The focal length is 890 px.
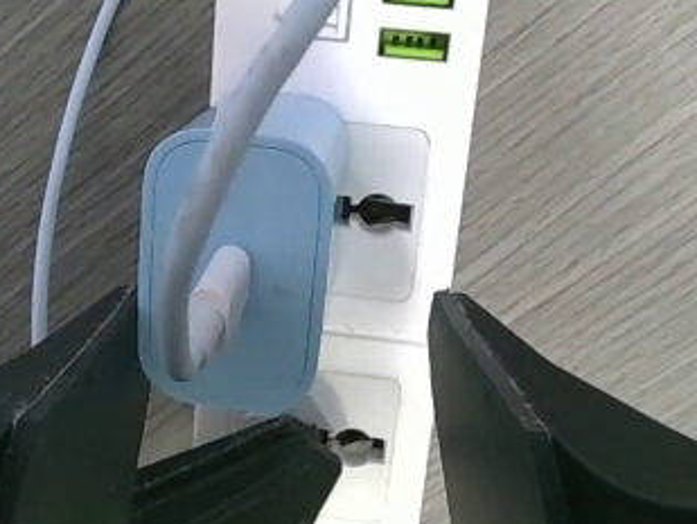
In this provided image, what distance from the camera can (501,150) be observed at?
19.1 cm

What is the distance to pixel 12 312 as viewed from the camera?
8.32 inches

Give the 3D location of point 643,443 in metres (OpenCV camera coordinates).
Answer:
(0.028, 0.017, 0.086)

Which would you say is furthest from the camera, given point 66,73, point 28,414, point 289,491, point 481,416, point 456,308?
point 66,73

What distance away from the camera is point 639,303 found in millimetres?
200

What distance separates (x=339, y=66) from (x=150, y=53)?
0.045 meters

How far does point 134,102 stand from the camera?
0.193 m

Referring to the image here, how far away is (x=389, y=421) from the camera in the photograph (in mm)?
203

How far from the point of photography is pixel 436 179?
18.3 centimetres

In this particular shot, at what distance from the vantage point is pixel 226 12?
6.97 inches

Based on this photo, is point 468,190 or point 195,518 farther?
point 468,190

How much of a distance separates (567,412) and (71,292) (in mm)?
144

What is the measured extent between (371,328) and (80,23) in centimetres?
9.2

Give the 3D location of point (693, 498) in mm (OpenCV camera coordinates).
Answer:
(26, 18, 68)

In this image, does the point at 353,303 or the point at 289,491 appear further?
the point at 353,303

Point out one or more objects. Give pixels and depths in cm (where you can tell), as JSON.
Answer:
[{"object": "light blue plug", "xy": [269, 236], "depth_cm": 12.8}, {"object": "white power strip", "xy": [357, 10]}]

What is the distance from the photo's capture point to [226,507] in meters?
0.157
